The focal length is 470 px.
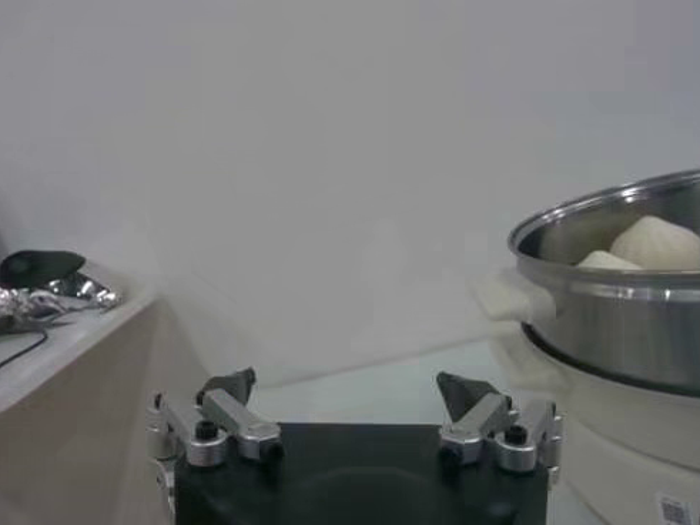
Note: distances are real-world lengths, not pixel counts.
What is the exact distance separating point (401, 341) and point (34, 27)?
708 mm

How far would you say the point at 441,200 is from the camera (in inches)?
26.85

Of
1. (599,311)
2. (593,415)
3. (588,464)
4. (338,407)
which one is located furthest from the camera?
(338,407)

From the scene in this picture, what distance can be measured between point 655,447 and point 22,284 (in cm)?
74.2

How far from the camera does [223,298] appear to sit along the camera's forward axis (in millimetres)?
728

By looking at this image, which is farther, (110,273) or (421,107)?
(110,273)

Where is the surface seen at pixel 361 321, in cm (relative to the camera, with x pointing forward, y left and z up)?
(72.8, -1.7, -9.1)

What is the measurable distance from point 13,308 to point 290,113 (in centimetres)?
48.6

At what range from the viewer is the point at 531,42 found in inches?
24.84

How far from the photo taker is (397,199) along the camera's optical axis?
2.244 ft

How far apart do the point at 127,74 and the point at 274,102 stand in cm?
21.8

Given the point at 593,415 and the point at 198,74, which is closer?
the point at 593,415

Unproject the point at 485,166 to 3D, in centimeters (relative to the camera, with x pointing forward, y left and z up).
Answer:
(66.9, -19.0, 13.5)

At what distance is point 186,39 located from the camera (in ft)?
2.125

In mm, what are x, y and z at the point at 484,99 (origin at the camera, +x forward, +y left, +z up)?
(649, -183, 223)

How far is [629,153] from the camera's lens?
655mm

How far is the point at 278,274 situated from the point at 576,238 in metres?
0.419

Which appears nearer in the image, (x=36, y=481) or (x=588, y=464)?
(x=588, y=464)

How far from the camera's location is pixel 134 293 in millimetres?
713

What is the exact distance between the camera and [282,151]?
0.675 meters

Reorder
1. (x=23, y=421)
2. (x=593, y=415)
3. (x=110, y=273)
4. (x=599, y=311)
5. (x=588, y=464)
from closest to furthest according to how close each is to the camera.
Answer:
(x=599, y=311) → (x=593, y=415) → (x=588, y=464) → (x=110, y=273) → (x=23, y=421)

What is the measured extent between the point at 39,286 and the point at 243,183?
1.056ft

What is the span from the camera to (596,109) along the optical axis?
0.644 metres
